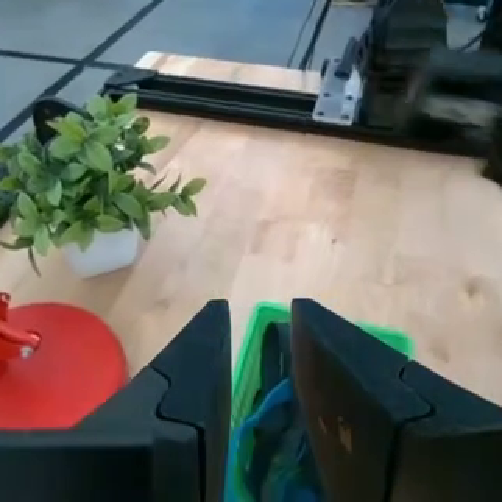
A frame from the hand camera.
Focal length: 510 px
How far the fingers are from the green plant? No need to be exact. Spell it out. Thirty centimetres.
